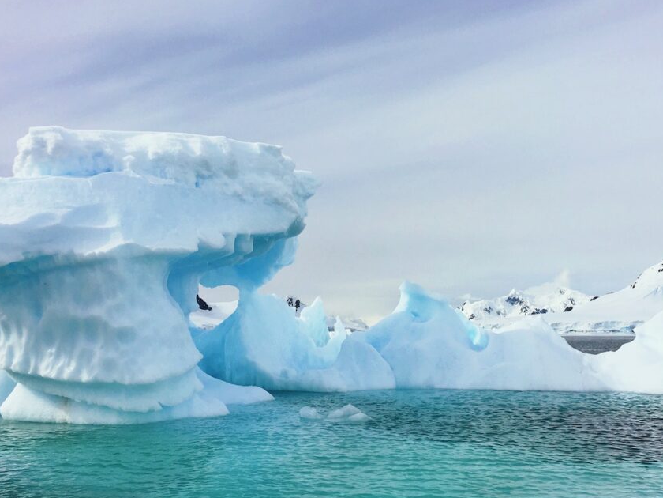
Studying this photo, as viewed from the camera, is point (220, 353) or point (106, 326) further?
point (220, 353)

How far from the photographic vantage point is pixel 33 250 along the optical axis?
1837cm

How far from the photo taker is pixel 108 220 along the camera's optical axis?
1929cm

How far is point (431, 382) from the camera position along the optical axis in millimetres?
28783

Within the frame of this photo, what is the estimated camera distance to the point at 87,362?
18.7 m

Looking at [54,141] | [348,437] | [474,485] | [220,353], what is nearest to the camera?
[474,485]

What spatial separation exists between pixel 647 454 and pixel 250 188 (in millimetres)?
13310

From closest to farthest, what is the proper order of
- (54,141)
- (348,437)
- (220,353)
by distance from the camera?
1. (348,437)
2. (54,141)
3. (220,353)

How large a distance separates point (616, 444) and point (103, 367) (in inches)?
491

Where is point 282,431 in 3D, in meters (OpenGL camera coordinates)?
(-1.20, -4.48, -18.20)

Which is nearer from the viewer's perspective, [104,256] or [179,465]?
[179,465]

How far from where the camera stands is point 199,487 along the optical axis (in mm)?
12997

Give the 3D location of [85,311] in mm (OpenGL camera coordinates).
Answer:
(-6119, -1563, -18832)

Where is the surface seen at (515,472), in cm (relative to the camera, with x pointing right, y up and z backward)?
(352, -426, -1387)

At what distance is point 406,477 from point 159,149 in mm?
12250

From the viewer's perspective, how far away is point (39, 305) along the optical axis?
63.8 ft

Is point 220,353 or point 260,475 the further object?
point 220,353

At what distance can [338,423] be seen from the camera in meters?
19.5

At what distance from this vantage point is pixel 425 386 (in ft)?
94.2

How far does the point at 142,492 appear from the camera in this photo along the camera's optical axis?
1270cm

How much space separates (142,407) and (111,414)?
81 cm

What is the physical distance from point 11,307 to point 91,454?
5623mm

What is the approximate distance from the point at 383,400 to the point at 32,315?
11403mm
